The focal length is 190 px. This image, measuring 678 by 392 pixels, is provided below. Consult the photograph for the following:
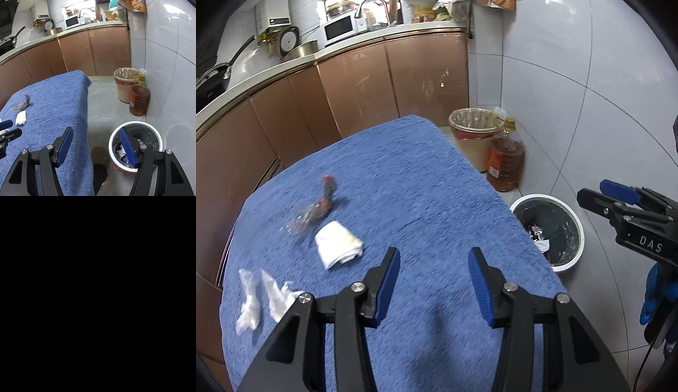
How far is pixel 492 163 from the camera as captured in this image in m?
0.795

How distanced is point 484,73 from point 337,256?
3.256ft

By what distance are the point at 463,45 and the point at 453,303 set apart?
115.7 cm

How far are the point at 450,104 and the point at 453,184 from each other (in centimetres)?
99.3

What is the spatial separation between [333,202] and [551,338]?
31.6 cm

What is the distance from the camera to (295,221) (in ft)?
0.740

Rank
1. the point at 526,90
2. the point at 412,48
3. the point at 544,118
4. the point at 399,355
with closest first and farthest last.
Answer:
the point at 399,355 → the point at 544,118 → the point at 526,90 → the point at 412,48

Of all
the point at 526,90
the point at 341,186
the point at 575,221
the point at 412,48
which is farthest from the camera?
the point at 412,48

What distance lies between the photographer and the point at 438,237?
0.710 ft

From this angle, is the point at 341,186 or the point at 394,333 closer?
the point at 394,333

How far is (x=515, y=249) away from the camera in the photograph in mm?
194

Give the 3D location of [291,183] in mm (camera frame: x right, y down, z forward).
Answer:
(-326, -45, 330)

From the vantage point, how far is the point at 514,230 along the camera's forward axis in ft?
0.689

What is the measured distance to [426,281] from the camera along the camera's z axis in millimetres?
183

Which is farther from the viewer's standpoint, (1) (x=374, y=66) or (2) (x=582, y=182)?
(1) (x=374, y=66)

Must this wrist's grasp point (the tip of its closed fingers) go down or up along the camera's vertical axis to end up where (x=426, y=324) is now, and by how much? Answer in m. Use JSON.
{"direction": "down", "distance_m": 0.084}

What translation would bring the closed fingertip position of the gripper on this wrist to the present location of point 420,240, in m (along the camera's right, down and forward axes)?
(-0.015, 0.011, 0.085)

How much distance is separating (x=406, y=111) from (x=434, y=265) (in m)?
1.104

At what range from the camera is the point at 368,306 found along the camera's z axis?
6.8cm

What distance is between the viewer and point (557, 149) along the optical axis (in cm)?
49.7

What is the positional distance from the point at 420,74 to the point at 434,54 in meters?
0.149

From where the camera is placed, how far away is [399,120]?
0.430 m

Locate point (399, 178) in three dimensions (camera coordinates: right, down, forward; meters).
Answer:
(-0.056, -0.038, 0.291)

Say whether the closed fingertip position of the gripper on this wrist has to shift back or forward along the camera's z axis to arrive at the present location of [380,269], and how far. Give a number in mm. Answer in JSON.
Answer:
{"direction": "back", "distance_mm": 38}

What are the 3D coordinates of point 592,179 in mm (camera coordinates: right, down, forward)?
(421, -61, 356)

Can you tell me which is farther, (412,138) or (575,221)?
(575,221)

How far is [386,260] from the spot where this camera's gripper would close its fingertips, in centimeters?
4.1
